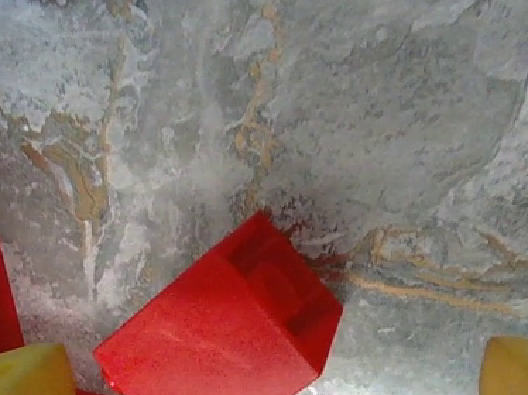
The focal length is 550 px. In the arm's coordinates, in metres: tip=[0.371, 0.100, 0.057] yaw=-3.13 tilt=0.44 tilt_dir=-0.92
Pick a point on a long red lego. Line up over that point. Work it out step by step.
Long red lego: at (236, 336)
Where the gripper would land: (291, 344)
Error right in the image ≈ -0.010 m
Error up in the image ≈ 0.001 m
Image right, in the arm's axes = (cos(yaw), sin(yaw)) = (cos(-3.13), sin(-3.13)) = (-1.000, -0.012)
Image up, in the arm's axes = (-sin(yaw), cos(yaw)) = (0.012, -1.000)
Move = error right · image right + error up · image up = -0.010 · (-1.000, -0.012) + 0.001 · (0.012, -1.000) = (0.010, -0.001) m
Target = tip + move = (0.371, 0.100) + (0.010, -0.001) = (0.381, 0.099) m
Length of the move = √(0.010² + (-0.001)²) = 0.010 m
Already lined up (within 0.02 m)? 0.010 < 0.02, so yes
